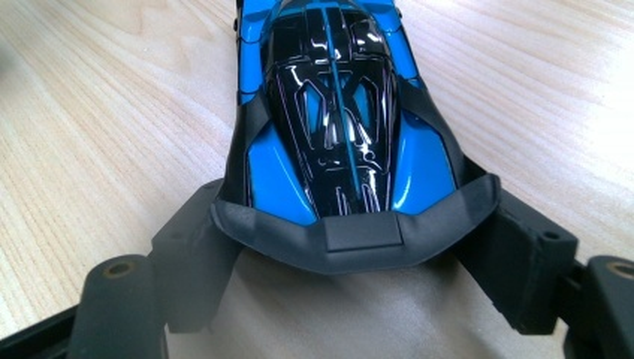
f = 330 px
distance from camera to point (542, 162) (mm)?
120 mm
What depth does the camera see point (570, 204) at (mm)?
111 mm
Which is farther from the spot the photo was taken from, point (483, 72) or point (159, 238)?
Point (483, 72)
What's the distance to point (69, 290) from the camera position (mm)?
98 mm
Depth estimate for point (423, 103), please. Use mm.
85 mm
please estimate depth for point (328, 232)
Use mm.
63 mm
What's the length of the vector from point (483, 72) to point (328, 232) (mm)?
123 mm
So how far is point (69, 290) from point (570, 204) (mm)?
165 mm
